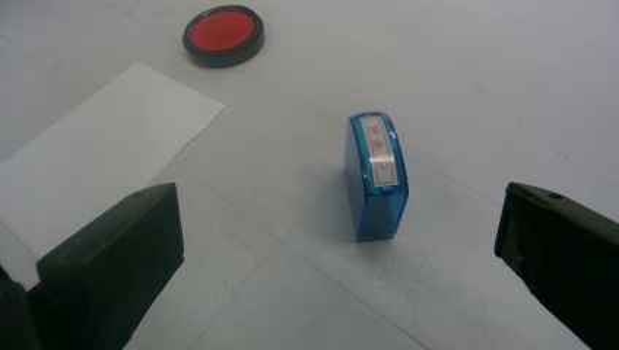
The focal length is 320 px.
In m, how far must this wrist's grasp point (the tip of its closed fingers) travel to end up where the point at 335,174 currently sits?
0.09

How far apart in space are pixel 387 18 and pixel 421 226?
198mm

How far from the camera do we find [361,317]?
0.520 feet

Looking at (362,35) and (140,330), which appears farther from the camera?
(362,35)

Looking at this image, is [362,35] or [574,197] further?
[362,35]

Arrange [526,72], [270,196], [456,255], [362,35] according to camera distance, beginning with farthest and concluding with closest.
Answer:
[362,35] > [526,72] > [270,196] > [456,255]

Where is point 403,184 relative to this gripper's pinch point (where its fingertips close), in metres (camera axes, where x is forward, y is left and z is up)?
(0.022, -0.031, 0.002)

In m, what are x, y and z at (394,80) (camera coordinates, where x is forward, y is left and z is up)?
(0.241, -0.065, 0.071)

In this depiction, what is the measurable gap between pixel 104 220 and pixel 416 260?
5.89 inches

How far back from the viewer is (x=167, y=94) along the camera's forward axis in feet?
0.82

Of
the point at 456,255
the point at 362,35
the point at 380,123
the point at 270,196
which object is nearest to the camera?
the point at 380,123

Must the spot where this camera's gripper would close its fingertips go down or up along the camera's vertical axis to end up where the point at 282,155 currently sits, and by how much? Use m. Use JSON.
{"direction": "up", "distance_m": 0.019}

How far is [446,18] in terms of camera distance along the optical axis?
27.7 cm

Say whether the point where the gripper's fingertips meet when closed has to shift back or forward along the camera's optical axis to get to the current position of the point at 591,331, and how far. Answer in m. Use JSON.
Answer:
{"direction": "back", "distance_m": 0.046}

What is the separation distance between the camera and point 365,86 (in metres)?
0.24

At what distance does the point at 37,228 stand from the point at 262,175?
14.4 cm

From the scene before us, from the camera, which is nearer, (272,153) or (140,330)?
(140,330)

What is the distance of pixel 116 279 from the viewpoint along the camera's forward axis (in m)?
0.06

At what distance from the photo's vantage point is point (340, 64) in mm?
254

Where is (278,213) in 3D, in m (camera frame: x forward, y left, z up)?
(0.191, 0.019, -0.024)

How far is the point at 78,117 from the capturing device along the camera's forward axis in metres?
0.24

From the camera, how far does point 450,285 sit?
163 millimetres

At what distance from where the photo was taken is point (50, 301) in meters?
0.06

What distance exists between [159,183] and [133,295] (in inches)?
6.04

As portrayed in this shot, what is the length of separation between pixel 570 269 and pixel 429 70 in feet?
0.67

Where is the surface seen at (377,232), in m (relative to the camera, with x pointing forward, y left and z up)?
(0.167, -0.036, -0.031)

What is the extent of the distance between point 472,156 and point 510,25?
147 millimetres
